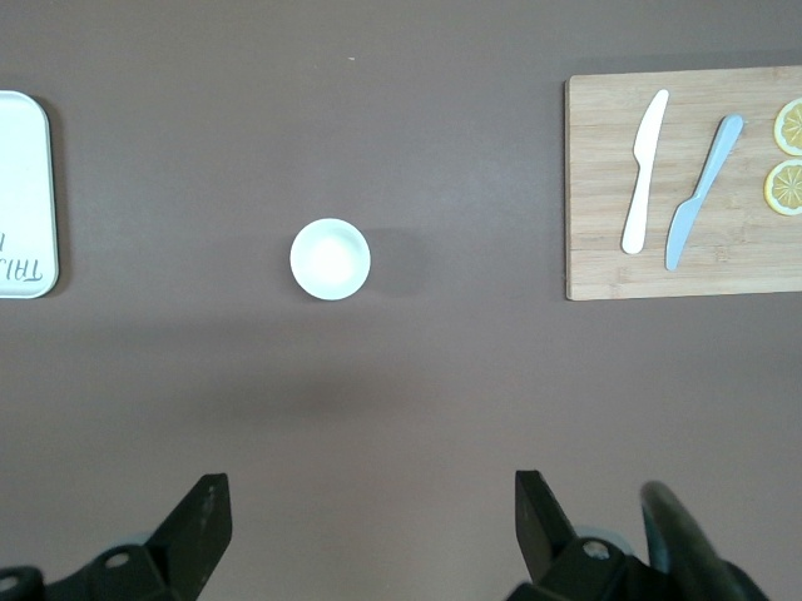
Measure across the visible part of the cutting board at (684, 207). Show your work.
Actual size: about 23.6 cm
Edge pixels: (682, 72), (686, 295)
Size in the image = sqrt((686 - 682)^2 + (295 - 72)^2) = 223 px
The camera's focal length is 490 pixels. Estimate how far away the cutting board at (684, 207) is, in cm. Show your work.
Distance = focal length * actual size / size in the image = 490 * 23.6 / 223 = 51.9 cm
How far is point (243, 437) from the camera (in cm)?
56.1
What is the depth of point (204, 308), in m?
0.54
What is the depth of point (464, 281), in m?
0.54
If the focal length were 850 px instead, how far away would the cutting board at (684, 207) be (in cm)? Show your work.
Distance = focal length * actual size / size in the image = 850 * 23.6 / 223 = 90.0 cm
